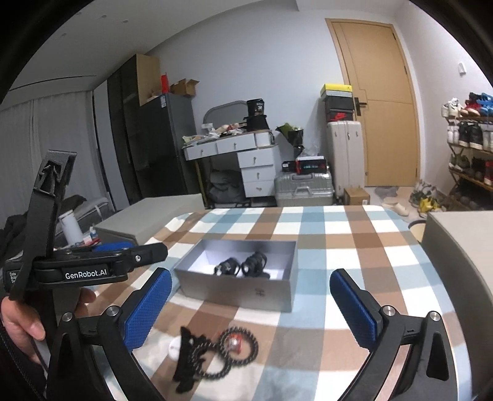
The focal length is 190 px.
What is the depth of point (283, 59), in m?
1.56
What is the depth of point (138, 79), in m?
1.66
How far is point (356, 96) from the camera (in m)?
1.52
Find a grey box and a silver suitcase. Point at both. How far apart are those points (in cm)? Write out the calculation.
Grey box: pixel (273, 294), depth: about 22.8 cm
Silver suitcase: pixel (308, 190), depth: about 142.8 cm
Gap across the image: about 50.8 cm
Depth gap = 142.8 - 22.8 = 120.0 cm
Distance = sqrt(gap across the image^2 + depth gap^2) = sqrt(50.8^2 + 120.0^2) = 130.3 cm
